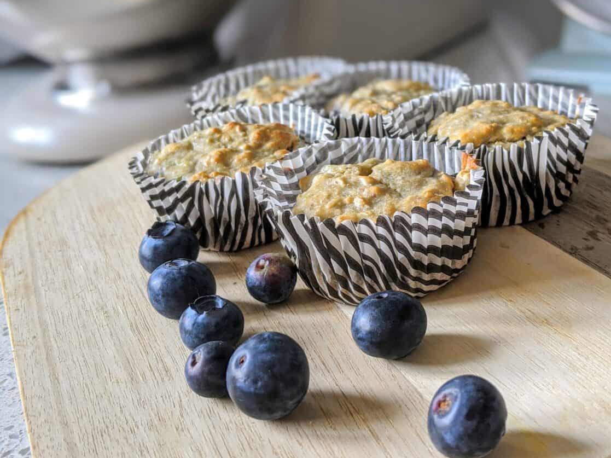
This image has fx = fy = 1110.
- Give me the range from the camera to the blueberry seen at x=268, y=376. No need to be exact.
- Depth: 26 centimeters.
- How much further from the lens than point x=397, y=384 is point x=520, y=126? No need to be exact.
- Point x=520, y=126 is 7 centimeters farther back.
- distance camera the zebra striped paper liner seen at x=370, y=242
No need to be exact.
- It's 30 centimeters away.
